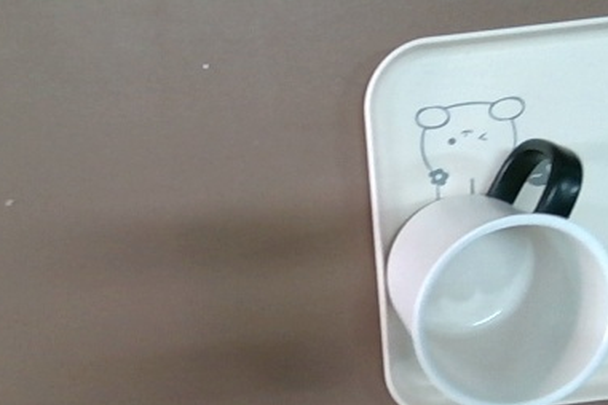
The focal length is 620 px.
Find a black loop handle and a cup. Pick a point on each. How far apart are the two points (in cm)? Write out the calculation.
Black loop handle: at (562, 190), depth ≈ 27.3 cm
Cup: at (505, 294), depth ≈ 36.2 cm
Gap across the image ≈ 5.2 cm
Depth gap = 36.2 - 27.3 = 8.9 cm
Distance = √(gap across the image² + depth gap²) = √(5.2² + 8.9²) = 10.3 cm
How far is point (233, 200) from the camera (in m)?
0.34
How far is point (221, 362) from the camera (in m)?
0.37
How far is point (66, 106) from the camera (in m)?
0.33
